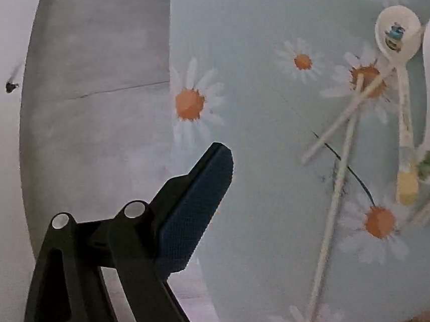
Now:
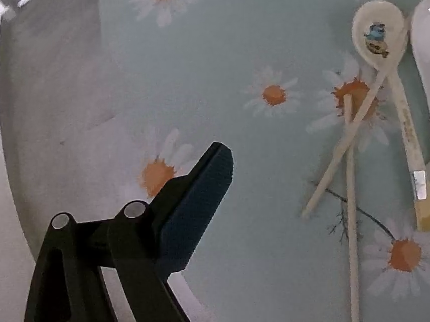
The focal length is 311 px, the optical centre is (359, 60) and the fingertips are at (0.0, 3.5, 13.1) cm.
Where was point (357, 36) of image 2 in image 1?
[378, 31]
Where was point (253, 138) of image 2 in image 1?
[276, 89]
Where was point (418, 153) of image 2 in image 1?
[409, 134]
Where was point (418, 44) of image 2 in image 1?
[427, 48]
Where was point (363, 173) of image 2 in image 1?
[359, 139]
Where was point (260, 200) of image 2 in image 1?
[269, 139]
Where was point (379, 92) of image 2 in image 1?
[387, 78]
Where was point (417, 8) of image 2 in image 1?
out of view
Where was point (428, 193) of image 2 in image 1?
[411, 171]
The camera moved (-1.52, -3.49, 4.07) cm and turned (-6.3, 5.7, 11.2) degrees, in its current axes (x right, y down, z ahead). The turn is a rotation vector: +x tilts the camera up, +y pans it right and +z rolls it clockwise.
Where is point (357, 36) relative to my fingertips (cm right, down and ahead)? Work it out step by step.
Same point in image 1: (378, 31)
Lens distortion: small
Without the rotation = (378, 31) rotated by (6.3, -5.7, -11.2) degrees = (338, -4)
Disparity in y = -4 − 36 = -40 px
Pixels from centre = -4 − 60 = -64 px
Depth = (focal length × move down − pixels from centre × move ahead) ÷ disparity = (311 × (-3.49) − (-64) × 4.07) ÷ (-40) = (-1085.39 − (-260.48)) ÷ (-40) = -824.91 ÷ (-40) = 20.6 cm
Right of the camera = (x − centre x) × depth ÷ focal length = (357 − 359) × 20.6 ÷ 311 = -0.1 cm
Down from the camera = (y − centre y) × depth ÷ focal length = (36 − 60) × 20.6 ÷ 311 = -1.6 cm
Offset = (right, down, depth) − fingertips = (-0.1, -1.6, 20.6) − (0.0, 3.5, 13.1) = (-0.1, -5.1, 7.5) cm
Between the fingers? no
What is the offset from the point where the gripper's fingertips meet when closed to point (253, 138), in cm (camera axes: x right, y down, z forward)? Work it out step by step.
Same point in image 1: (276, 89)
Lens distortion: small
Without the rotation = (276, 89) rotated by (6.3, -5.7, -11.2) degrees = (247, 74)
Disparity in y = 74 − 138 = -64 px
Pixels from centre = 74 − 60 = 14 px
Depth = (focal length × move down − pixels from centre × move ahead) ÷ disparity = (311 × (-3.49) − 14 × 4.07) ÷ (-64) = (-1085.39 − 56.98) ÷ (-64) = -1142.37 ÷ (-64) = 17.8 cm
Right of the camera ≈ -6.4 cm
Down from the camera ≈ 4.7 cm
Offset = (right, down, depth) − fingertips = (-6.4, 4.7, 17.8) − (0.0, 3.5, 13.1) = (-6.4, 1.2, 4.7) cm
Between the fingers? no
